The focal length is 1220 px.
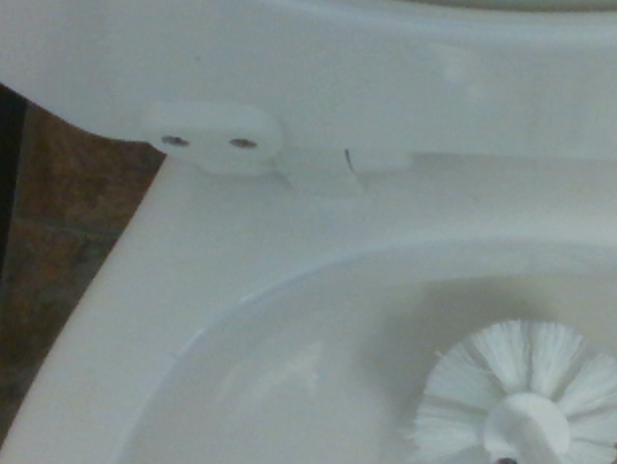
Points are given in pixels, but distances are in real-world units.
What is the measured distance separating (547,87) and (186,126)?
10.0 cm

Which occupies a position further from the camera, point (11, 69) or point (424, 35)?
point (11, 69)

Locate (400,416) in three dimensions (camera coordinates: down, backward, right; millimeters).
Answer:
(78, -514, 39)

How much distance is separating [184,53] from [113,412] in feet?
0.442

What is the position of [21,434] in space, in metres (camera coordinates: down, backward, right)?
(0.064, -0.394, -0.091)

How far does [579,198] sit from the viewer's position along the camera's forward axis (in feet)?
1.190

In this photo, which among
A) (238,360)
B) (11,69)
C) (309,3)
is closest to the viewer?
(309,3)

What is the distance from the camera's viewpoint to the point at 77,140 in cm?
88.9

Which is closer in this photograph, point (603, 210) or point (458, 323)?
point (603, 210)

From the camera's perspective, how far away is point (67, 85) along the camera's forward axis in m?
0.332

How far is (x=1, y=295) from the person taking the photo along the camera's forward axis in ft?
2.817

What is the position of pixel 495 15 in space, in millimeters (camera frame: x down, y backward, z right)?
(-48, -271, 42)

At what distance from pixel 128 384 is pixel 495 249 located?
0.405ft

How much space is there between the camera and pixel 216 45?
0.979ft

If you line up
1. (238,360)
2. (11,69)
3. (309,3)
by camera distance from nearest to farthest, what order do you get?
1. (309,3)
2. (11,69)
3. (238,360)

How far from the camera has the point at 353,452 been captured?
1.671ft

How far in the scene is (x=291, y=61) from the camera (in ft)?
0.985

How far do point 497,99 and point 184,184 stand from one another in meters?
0.135

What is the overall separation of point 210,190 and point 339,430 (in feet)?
0.475

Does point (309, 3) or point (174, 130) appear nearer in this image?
point (309, 3)

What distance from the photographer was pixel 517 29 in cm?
27.0

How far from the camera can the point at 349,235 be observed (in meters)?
0.385

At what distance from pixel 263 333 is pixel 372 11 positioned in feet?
0.590
